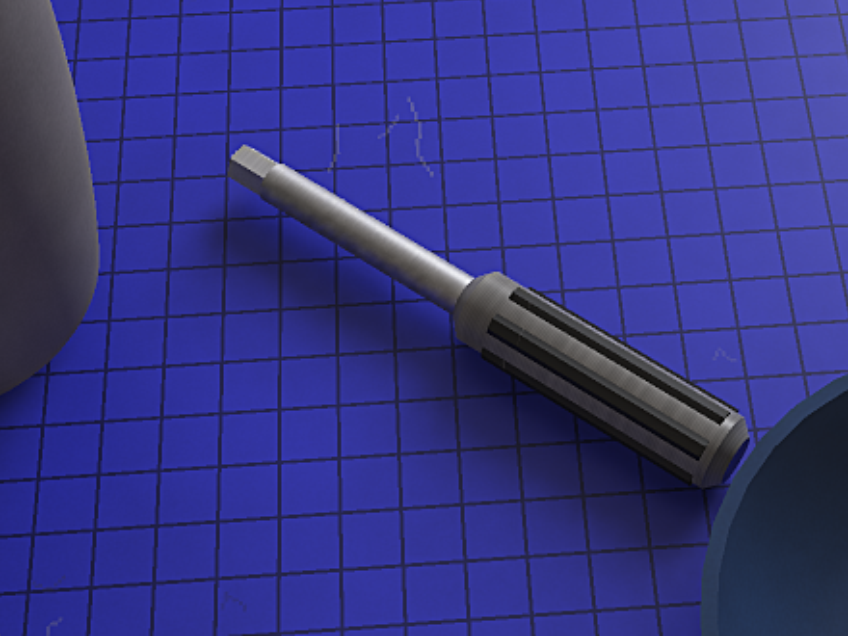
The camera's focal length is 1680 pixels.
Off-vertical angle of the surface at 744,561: 34 deg
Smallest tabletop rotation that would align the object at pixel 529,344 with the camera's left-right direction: 37 deg
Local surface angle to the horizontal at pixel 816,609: 27 deg
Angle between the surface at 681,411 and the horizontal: 8 deg
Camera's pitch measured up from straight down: 31 deg
